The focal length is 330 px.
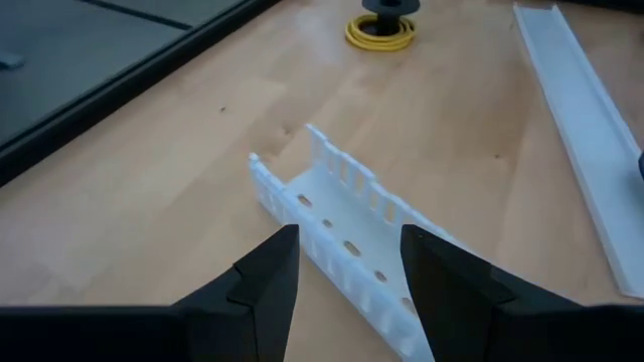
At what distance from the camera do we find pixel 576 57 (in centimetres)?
36.0

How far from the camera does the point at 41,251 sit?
216mm

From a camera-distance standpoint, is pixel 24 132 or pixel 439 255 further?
pixel 24 132

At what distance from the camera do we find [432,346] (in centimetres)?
8.6

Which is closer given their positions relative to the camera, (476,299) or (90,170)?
(476,299)

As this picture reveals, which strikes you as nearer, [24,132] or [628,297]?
[628,297]

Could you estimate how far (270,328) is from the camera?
0.230 ft

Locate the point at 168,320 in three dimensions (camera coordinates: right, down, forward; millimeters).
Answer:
(-17, 15, 35)

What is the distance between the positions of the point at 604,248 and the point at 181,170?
1.015 ft

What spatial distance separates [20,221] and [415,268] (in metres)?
0.279

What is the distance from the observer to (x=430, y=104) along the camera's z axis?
313 mm

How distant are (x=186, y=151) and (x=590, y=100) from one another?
0.380 m

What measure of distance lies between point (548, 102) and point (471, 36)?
0.135 m

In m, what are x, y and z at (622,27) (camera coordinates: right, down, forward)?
(0.373, -0.195, 0.404)

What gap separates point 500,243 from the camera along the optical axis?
0.218 m

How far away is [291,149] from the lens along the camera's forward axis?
0.901 feet

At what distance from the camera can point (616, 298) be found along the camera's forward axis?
0.195 m

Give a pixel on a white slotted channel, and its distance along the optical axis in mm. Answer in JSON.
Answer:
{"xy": [332, 205], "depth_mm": 236}
